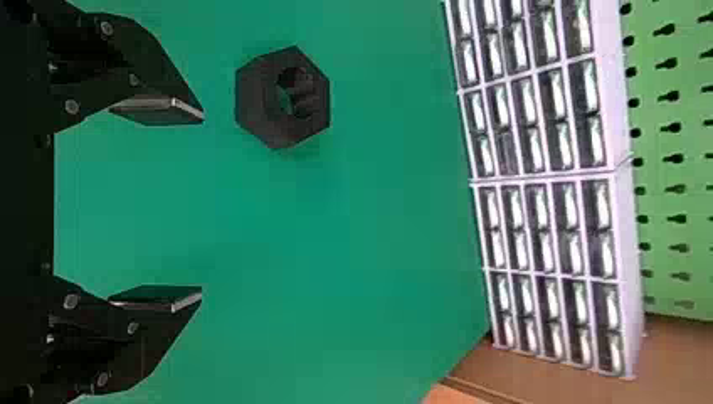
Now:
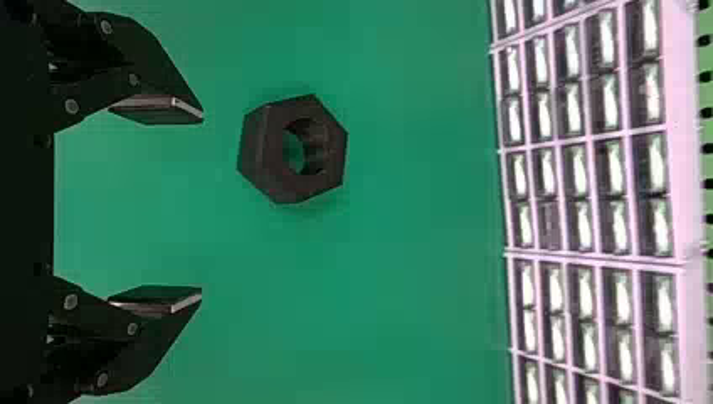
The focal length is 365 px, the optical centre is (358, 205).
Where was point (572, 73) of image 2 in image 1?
[516, 12]
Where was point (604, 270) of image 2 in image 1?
[554, 185]
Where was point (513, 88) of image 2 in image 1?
[466, 32]
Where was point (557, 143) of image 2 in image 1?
[507, 79]
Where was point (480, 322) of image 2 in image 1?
[455, 245]
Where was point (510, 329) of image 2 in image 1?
[481, 250]
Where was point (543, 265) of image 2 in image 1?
[505, 189]
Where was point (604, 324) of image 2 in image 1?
[557, 230]
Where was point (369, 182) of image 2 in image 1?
[348, 127]
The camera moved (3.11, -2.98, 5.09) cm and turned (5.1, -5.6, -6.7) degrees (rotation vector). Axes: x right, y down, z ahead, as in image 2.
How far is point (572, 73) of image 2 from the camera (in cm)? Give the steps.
Match in image 1: (516, 12)
Lens distortion: small
Without the rotation = (516, 12) rotated by (-5.1, 5.6, 6.7) degrees = (573, 65)
Parallax in y = 65 − 73 = -8 px, too small to triangulate
Depth ≈ 49.2 cm
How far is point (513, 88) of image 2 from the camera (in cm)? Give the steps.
Match in image 1: (466, 32)
Lens distortion: small
Without the rotation = (466, 32) rotated by (-5.1, 5.6, 6.7) degrees = (519, 80)
Parallax in y = 80 − 88 = -8 px, too small to triangulate
Depth ≈ 55.9 cm
